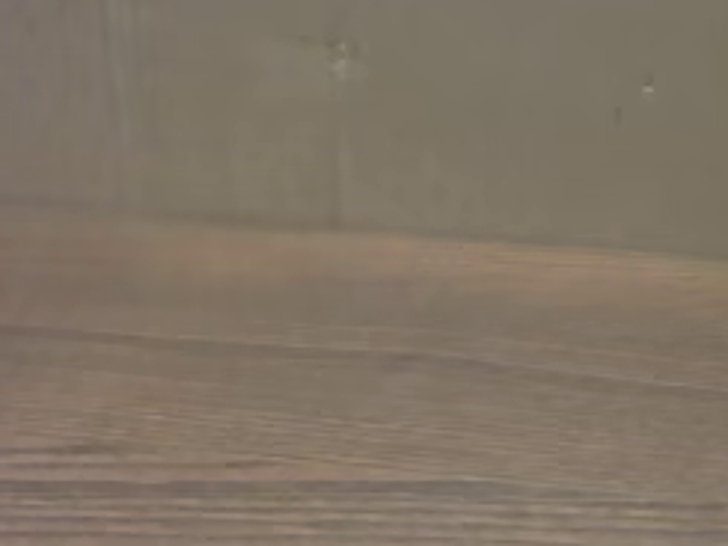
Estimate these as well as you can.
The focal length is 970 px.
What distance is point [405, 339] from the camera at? 51.6 centimetres
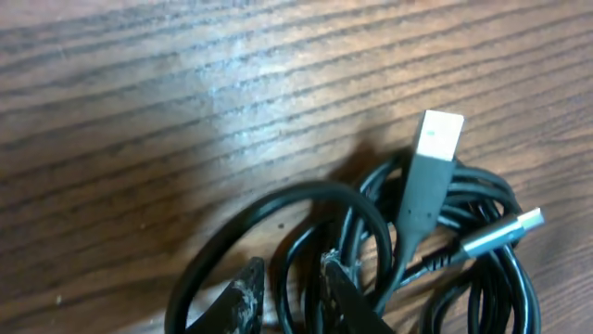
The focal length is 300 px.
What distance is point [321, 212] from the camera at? 11.4 centimetres
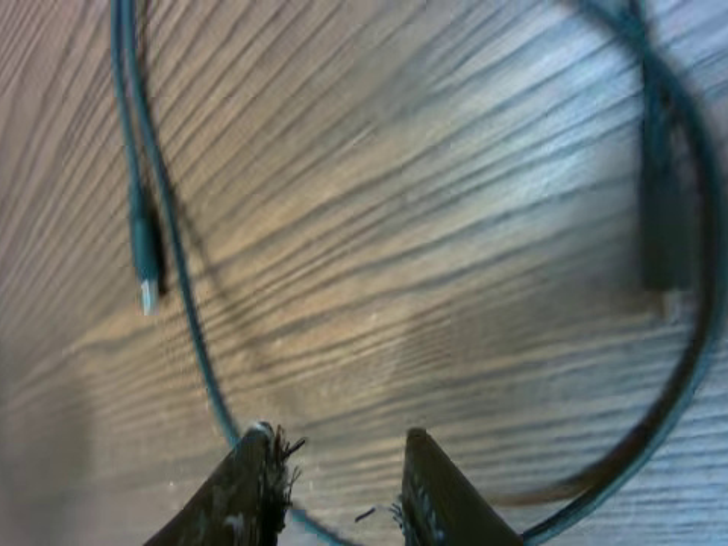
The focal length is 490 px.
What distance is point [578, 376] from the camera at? 12.3 centimetres
